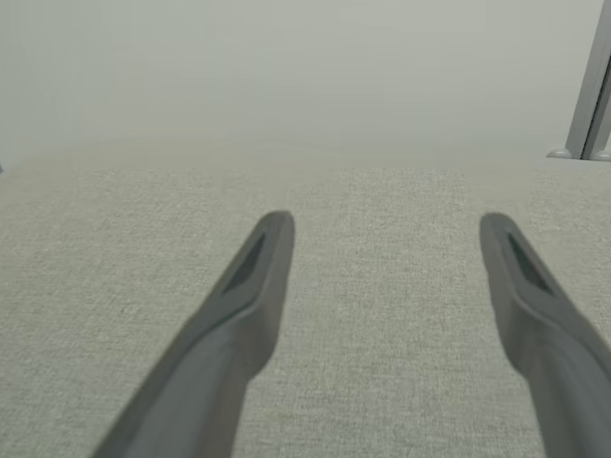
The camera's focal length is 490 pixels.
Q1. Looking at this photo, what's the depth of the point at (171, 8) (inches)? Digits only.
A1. 27.8

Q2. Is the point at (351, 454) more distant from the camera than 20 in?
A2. no

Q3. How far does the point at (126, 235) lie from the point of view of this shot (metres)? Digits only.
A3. 0.352

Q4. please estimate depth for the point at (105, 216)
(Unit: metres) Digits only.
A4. 0.377

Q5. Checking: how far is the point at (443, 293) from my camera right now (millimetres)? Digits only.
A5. 273

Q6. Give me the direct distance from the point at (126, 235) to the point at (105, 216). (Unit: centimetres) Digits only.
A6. 3.7

